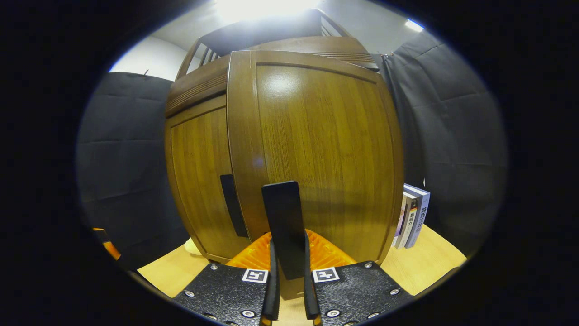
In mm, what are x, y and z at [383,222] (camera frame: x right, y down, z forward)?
(175, 119, 216)

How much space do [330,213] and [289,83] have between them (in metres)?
0.20

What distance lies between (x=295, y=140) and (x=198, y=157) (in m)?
0.22

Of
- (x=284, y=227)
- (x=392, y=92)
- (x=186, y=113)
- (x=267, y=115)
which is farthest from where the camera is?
(x=392, y=92)

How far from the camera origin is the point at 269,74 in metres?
0.15

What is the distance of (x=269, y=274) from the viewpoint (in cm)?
6.8

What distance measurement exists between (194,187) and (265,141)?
23.3cm

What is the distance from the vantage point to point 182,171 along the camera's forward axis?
268 millimetres

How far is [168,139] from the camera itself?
0.878 ft

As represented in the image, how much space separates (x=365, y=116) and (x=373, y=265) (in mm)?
211

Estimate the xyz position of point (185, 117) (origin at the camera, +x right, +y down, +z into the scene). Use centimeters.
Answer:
(-24.4, -12.9, 25.5)

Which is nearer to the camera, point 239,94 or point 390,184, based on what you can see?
point 239,94

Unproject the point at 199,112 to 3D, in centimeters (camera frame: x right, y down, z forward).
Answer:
(-19.8, -13.3, 25.0)

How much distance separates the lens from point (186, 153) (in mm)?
262

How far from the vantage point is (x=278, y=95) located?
0.15 metres

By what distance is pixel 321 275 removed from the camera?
0.06 metres

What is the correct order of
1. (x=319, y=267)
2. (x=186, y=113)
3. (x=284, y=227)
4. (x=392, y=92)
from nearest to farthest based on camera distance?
(x=319, y=267) → (x=284, y=227) → (x=186, y=113) → (x=392, y=92)

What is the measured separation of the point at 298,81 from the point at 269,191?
6.16 inches

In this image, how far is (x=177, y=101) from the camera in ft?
0.84

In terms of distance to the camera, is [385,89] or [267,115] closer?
[267,115]

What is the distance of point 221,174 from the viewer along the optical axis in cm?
25.3

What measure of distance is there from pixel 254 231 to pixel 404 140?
3.615ft
